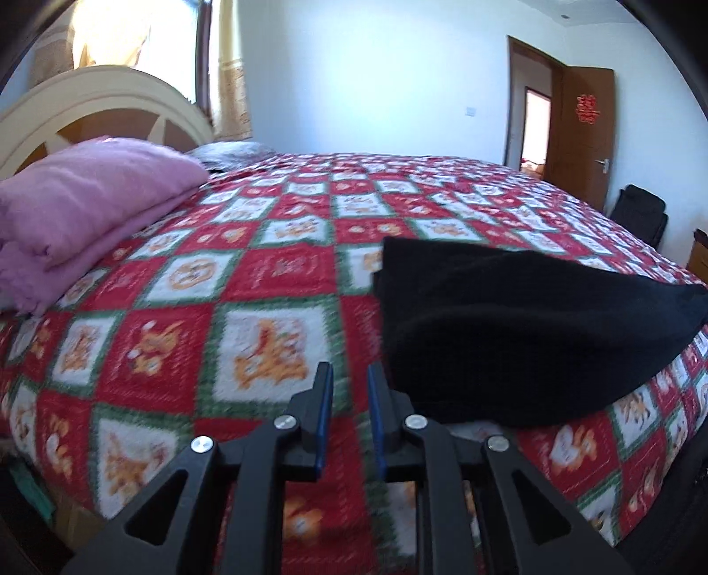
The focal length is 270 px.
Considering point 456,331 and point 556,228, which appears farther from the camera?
point 556,228

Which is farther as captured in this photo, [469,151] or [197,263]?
[469,151]

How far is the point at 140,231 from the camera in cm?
35.8

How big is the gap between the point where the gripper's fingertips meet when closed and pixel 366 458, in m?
0.047

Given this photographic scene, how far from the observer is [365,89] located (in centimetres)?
173.6

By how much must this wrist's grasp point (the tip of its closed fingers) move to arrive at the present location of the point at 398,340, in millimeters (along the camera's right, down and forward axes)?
(26, -16, 0)

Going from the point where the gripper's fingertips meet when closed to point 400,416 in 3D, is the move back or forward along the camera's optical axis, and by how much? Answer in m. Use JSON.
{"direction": "back", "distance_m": 0.051}

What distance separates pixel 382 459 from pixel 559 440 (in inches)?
5.62

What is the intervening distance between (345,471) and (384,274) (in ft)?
0.387

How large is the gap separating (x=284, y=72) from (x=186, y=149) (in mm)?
1316

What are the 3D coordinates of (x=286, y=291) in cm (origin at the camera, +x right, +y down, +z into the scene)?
(-4.7, -0.8, 21.1)

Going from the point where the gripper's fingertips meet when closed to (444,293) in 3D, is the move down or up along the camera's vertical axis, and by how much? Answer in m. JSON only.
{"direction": "up", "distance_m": 0.040}

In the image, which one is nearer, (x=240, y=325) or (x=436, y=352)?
(x=436, y=352)

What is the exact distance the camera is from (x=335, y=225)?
1.081ft

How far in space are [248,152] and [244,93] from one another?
75.8 cm

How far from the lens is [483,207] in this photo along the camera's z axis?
18.91 inches

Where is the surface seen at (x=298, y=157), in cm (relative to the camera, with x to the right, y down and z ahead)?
(-21.2, -65.3, 109.2)

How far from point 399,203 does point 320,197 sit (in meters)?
0.139

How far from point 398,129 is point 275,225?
220.0cm

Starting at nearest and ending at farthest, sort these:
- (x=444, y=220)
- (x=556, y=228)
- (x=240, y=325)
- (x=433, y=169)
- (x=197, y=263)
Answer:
(x=240, y=325) < (x=197, y=263) < (x=444, y=220) < (x=556, y=228) < (x=433, y=169)

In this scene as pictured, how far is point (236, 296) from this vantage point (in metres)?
0.205

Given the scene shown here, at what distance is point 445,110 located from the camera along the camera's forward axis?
183.2 cm

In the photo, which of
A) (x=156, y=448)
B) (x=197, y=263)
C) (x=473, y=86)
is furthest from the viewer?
(x=473, y=86)

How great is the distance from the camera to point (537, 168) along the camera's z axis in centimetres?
335.5

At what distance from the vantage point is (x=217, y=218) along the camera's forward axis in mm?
365

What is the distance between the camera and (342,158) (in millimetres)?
1015

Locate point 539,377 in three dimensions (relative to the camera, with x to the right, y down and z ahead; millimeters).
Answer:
(100, 39, 110)
